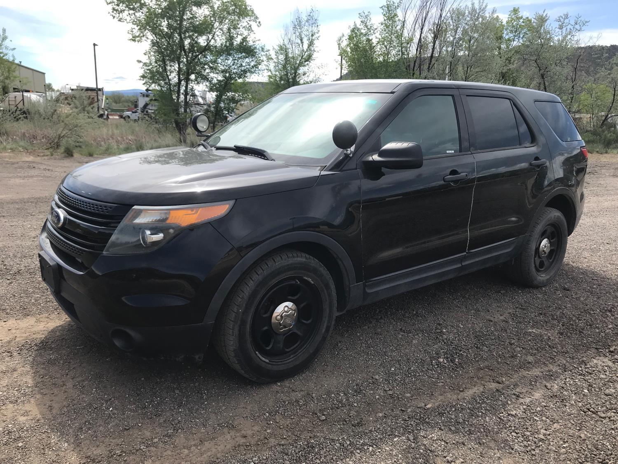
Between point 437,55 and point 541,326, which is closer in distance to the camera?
point 541,326

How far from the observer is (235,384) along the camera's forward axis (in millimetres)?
3008

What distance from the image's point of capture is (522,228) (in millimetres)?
4473

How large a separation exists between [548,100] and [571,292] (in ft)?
6.37

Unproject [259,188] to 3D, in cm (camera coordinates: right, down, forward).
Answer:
(-28, -25, 277)

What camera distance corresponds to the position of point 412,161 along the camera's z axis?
3045mm

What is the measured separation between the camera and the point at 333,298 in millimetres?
3162

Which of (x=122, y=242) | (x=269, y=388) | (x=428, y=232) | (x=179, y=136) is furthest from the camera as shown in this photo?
(x=179, y=136)

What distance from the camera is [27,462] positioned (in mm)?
2295

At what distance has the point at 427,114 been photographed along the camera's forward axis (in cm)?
368

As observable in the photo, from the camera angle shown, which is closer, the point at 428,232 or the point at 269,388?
the point at 269,388

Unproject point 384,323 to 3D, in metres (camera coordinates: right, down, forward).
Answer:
(0.61, 0.74, 3.97)

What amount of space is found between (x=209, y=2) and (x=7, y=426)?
2268cm

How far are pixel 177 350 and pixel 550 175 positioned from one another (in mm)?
3756

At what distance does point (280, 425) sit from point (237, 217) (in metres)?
1.16

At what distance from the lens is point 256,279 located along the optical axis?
108 inches

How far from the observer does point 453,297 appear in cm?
457

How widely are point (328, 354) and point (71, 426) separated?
1.65 metres

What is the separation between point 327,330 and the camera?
3189 millimetres

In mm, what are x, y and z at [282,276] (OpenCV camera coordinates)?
(-157, 265, 2861)

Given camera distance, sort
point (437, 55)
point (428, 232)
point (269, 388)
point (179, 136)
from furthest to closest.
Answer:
1. point (437, 55)
2. point (179, 136)
3. point (428, 232)
4. point (269, 388)

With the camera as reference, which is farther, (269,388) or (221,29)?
(221,29)

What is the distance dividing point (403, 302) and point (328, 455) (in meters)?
2.18
